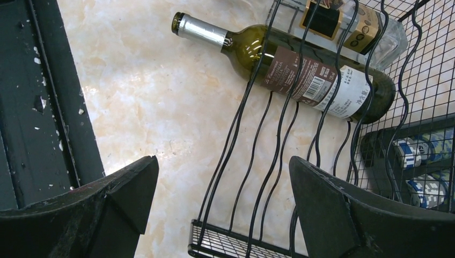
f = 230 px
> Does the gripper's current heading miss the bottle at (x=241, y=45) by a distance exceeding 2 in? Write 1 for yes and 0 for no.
0
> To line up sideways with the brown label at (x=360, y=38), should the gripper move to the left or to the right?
right
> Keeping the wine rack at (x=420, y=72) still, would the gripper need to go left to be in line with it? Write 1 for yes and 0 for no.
0
